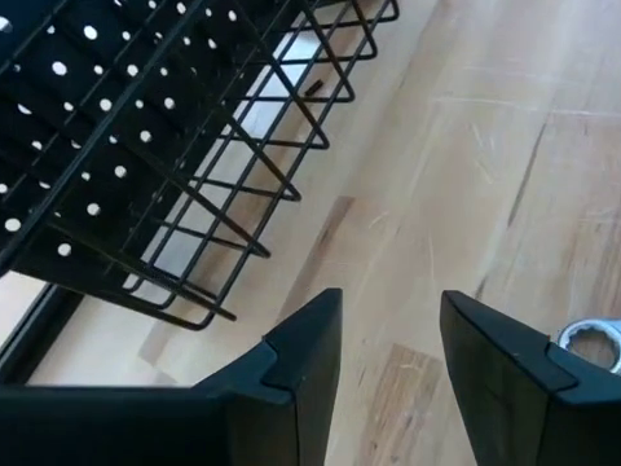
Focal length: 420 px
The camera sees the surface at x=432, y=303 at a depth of 168 millimetres.
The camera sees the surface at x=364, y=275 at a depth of 195 millimetres.
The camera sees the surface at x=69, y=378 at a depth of 287 millimetres.
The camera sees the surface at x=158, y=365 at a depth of 245 millimetres.
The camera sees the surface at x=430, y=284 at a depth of 173 millimetres.
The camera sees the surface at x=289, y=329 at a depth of 81 millimetres.
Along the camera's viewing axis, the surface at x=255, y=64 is 306 millimetres out.
